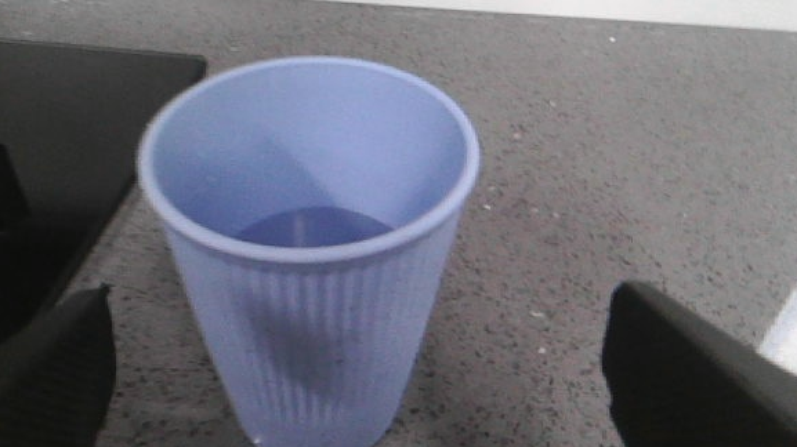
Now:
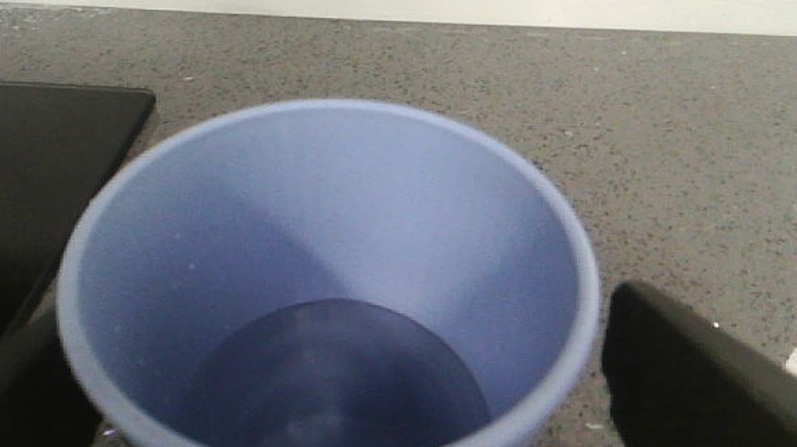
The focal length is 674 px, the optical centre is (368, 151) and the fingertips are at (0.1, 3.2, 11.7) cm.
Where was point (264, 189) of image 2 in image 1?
[280, 122]
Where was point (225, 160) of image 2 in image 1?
[253, 98]
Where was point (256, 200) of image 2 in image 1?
[272, 130]
